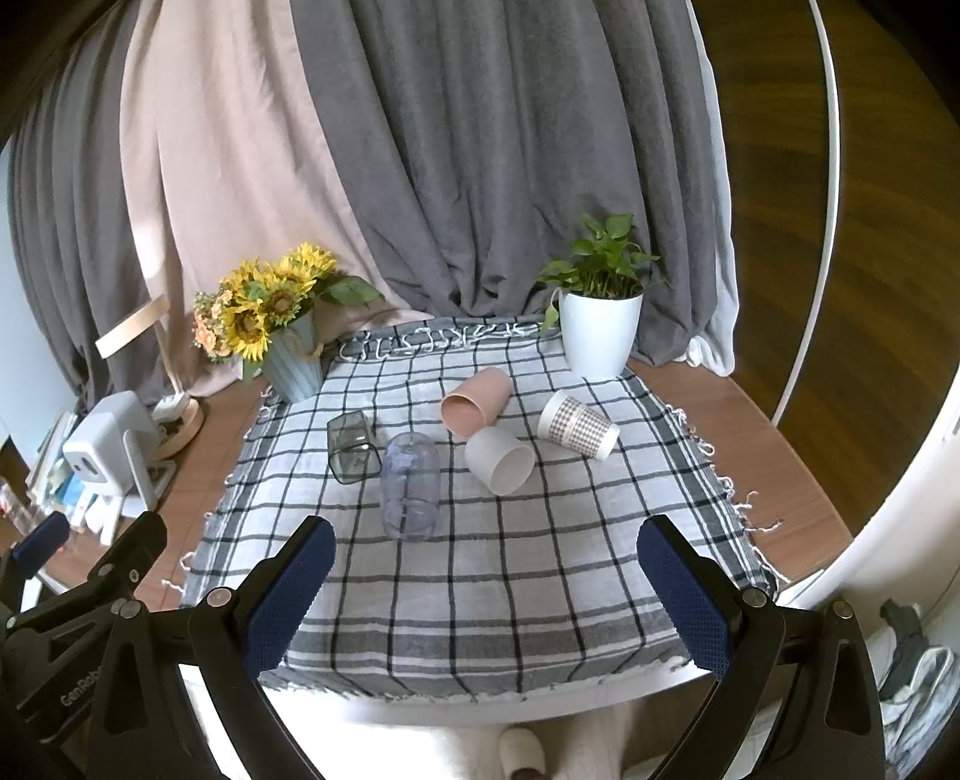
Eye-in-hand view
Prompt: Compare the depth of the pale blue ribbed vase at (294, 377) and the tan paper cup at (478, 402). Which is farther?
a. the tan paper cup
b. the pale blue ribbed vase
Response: b

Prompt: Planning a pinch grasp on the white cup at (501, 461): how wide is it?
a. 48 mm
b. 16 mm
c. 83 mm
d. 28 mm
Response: c

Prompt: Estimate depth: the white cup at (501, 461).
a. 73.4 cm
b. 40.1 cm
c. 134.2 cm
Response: b

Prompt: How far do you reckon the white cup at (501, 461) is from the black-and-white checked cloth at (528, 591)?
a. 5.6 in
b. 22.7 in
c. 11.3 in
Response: a

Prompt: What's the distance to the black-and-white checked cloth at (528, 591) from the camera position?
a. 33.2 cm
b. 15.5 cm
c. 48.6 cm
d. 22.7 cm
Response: a

